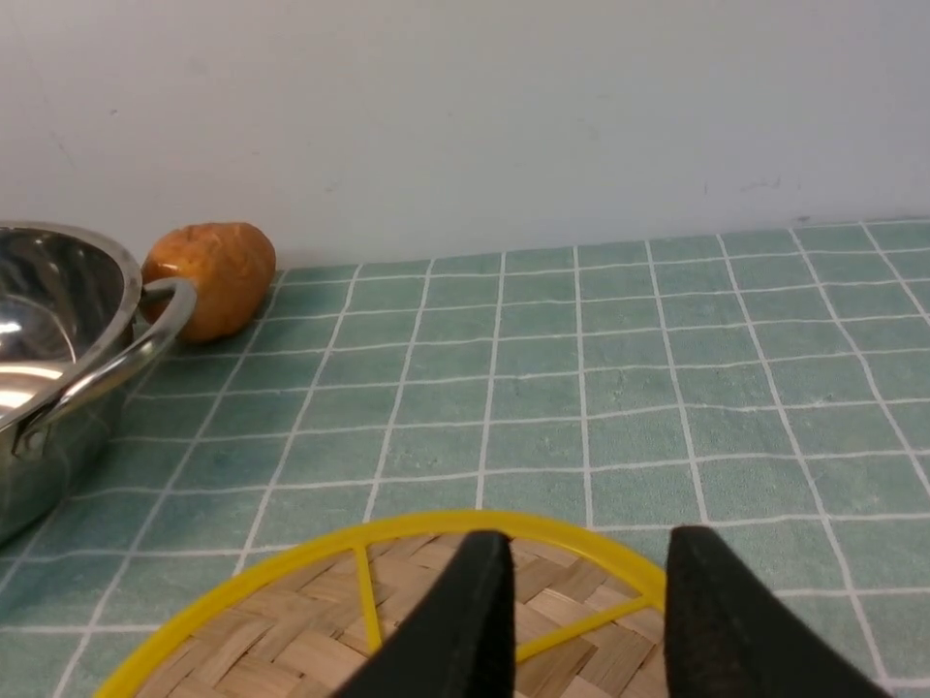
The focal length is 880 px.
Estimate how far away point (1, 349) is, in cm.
44.0
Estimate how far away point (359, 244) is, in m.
0.53
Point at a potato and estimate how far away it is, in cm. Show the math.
Pixel: (208, 276)
Edges: (184, 227), (247, 325)
Size in pixels = √((247 − 184)² + (325 − 227)²) = 117 px
Physical size ≈ 5.8 cm
Distance from the camera = focal length × physical size ÷ size in pixels = 880 × 5.8 ÷ 117 = 43.6 cm
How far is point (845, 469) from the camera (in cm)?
34.3
